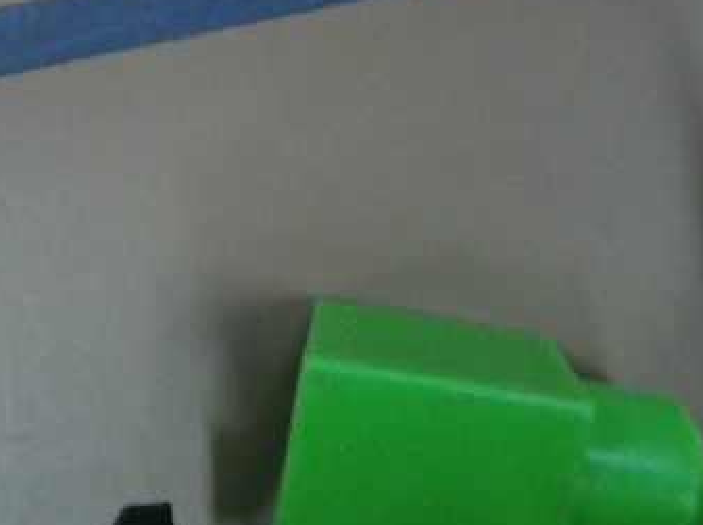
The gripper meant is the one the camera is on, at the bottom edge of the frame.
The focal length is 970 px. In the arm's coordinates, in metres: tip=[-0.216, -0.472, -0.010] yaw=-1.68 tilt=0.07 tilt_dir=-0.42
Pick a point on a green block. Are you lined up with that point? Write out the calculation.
Green block: pixel (453, 509)
Where the gripper would land: (465, 521)
Error right in the image ≈ -0.004 m
Error up in the image ≈ 0.018 m
Image right, in the arm's axes = (cos(yaw), sin(yaw)) = (cos(-1.68), sin(-1.68)) = (-0.109, -0.994)
Image up, in the arm's axes = (-sin(yaw), cos(yaw)) = (0.994, -0.109)
Move = error right · image right + error up · image up = -0.004 · (-0.109, -0.994) + 0.018 · (0.994, -0.109) = (0.018, 0.002) m
Target = tip + move = (-0.216, -0.472) + (0.018, 0.002) = (-0.198, -0.470) m
Distance to move = √(0.018² + 0.002²) = 0.018 m
Lined up (within 0.02 m)? 0.018 < 0.02, so yes
